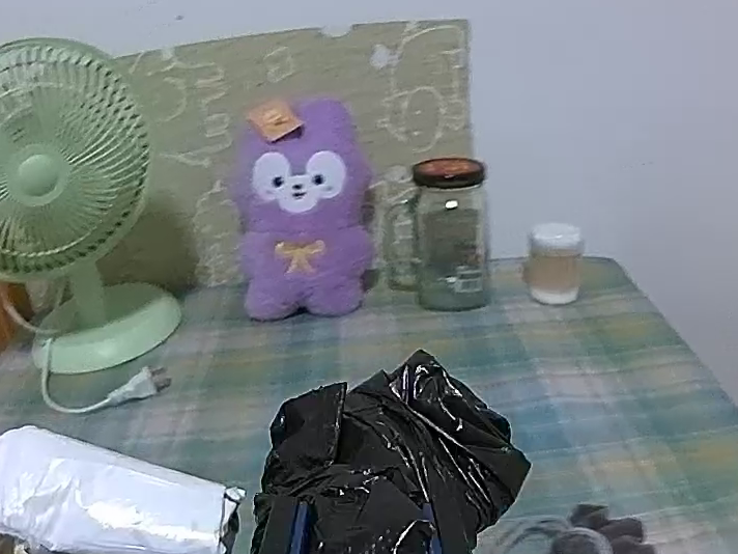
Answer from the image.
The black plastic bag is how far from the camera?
approximately 0.133 meters
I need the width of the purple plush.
approximately 0.123 meters
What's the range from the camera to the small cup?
approximately 0.602 meters
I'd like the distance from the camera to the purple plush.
approximately 0.604 meters
